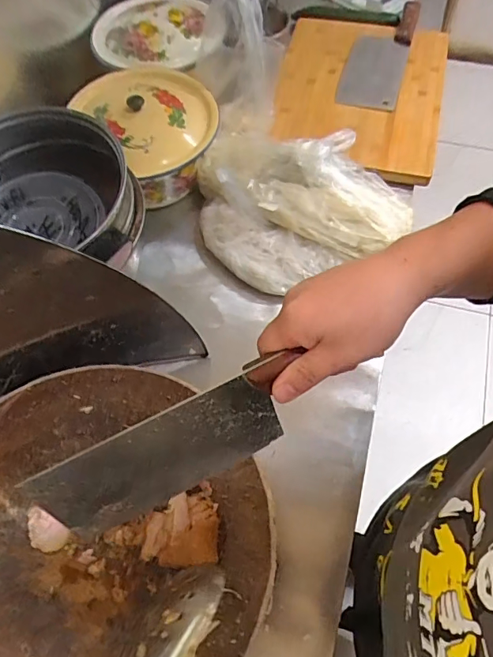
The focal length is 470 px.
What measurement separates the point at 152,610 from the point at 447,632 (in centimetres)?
28.4

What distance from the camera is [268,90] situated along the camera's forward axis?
751 mm

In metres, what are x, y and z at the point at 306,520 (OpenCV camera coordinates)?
(0.069, 0.223, 0.540)

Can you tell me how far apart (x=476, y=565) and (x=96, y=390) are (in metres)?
0.410

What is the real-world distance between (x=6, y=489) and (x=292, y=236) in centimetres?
46.6

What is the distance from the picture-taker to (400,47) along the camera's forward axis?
888 mm

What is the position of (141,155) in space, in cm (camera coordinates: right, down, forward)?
(-14.4, -23.6, 65.6)

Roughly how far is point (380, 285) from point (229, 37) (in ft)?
2.171

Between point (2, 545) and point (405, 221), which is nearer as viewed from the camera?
point (2, 545)

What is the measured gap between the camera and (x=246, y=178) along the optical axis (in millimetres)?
669

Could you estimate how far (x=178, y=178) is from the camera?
27.33 inches

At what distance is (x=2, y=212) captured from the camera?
1.913 feet

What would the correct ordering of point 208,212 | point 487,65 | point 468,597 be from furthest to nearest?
point 487,65
point 208,212
point 468,597

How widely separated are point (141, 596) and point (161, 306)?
0.965 feet

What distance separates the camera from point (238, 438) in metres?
0.385

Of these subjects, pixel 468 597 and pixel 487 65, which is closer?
pixel 468 597

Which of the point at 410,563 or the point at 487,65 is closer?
the point at 410,563

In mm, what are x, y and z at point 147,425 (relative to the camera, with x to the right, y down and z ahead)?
(-71, 70, 336)

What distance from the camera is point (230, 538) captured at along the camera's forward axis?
1.505 ft

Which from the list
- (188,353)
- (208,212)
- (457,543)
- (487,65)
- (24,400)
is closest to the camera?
(457,543)

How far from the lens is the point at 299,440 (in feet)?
1.862

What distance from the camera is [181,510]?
0.465 meters

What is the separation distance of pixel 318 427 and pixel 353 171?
1.108 feet
